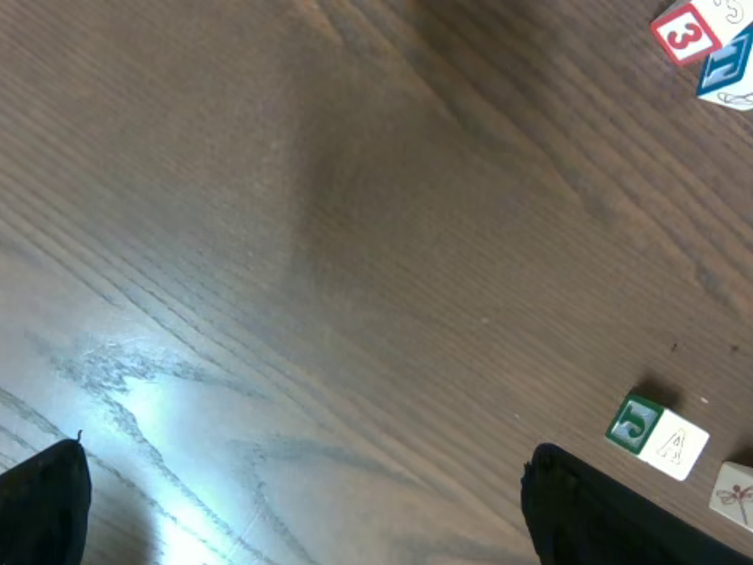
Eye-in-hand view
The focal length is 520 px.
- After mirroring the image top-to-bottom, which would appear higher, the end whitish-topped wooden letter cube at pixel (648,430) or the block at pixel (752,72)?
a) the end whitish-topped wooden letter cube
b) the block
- a
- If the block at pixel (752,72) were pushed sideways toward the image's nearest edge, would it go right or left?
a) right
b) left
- a
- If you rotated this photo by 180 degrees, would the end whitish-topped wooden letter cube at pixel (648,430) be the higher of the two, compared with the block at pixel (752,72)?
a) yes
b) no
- a
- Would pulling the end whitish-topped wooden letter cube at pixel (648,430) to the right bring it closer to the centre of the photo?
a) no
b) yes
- a
